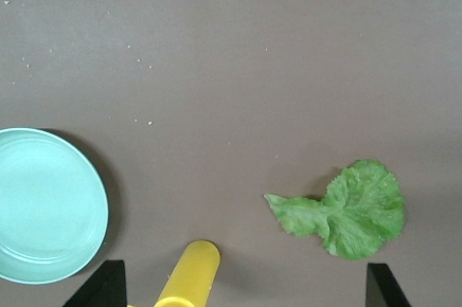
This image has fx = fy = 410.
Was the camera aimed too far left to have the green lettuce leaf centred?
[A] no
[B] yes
[B]
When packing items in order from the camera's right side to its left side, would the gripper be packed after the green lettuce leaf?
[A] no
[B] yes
[B]
